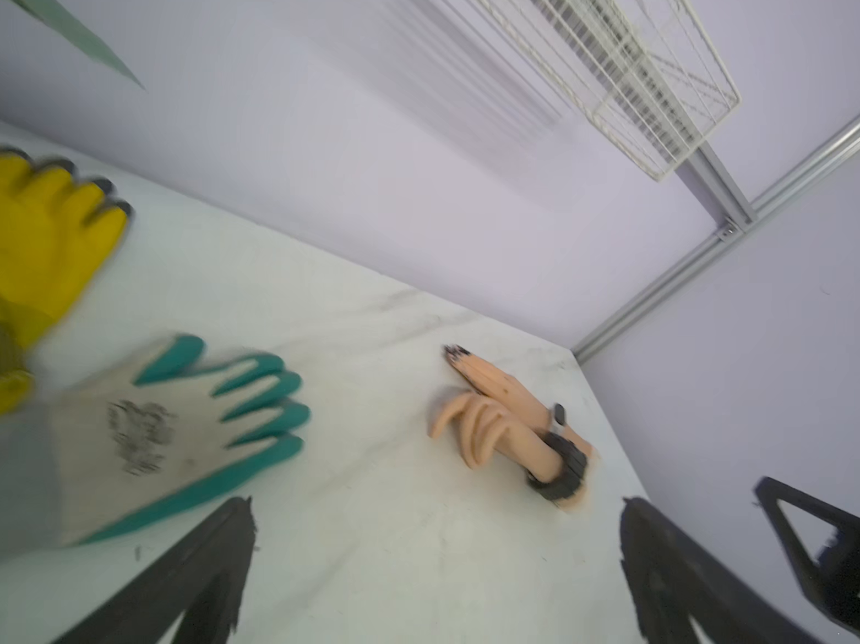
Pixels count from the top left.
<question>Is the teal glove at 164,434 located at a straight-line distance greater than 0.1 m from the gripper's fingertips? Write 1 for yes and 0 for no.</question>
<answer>1</answer>
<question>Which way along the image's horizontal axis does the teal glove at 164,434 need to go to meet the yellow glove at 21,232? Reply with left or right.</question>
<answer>left</answer>
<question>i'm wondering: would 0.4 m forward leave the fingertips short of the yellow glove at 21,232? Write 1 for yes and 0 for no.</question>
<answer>0</answer>
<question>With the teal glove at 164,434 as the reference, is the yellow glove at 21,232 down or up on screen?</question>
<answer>up</answer>
